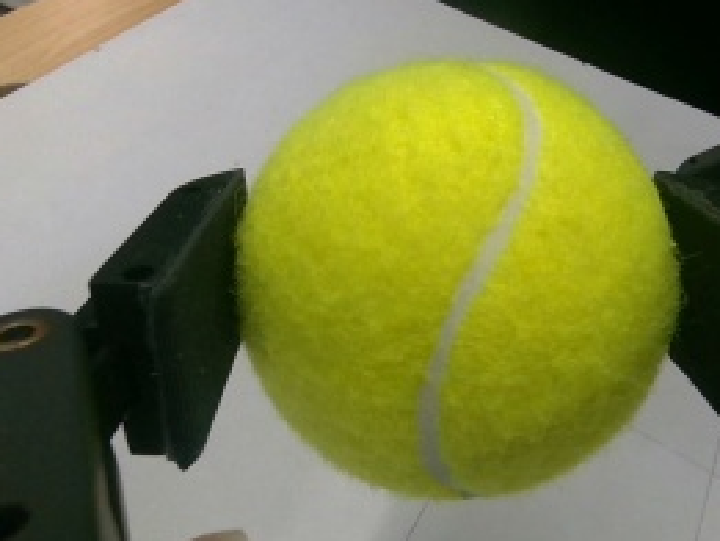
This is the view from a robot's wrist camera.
Prompt: 200 millimeters — is the spot at pixel [467, 296] closer than that to the camera?
Response: Yes.

Prompt: what is distance of the spot at pixel [387, 117] to the camera
Give it in mm.
Response: 85 millimeters.

Prompt: Please report the distance between the lens and the spot at pixel [478, 398]. Give it in mm.
Response: 80 millimeters.

Prompt: Tell me how far into the scene the spot at pixel [362, 415] sits, measured from the camera. Give it in mm.
Response: 86 millimeters.

Prompt: At what distance from the camera does the spot at pixel [271, 343] appear (mm)?
Response: 93 millimeters.

Prompt: For the log: distance between the spot at pixel [470, 393] and the spot at pixel [387, 117] (mm)?
Response: 40 millimeters.

Prompt: How far apart are the spot at pixel [362, 415] and the spot at pixel [255, 503] in real space, point to point (mm)?
Response: 148 millimeters.

Prompt: Say the depth of the spot at pixel [470, 393]. Give it in mm.
Response: 80 millimeters.

